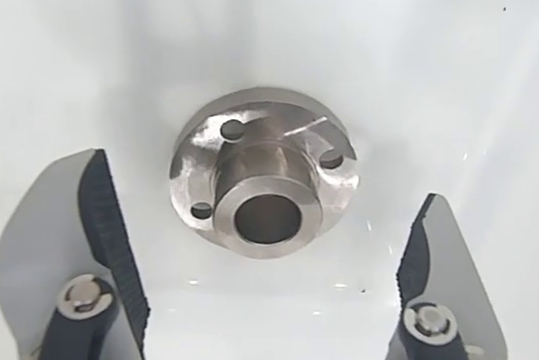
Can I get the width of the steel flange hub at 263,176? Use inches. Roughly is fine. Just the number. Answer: 2
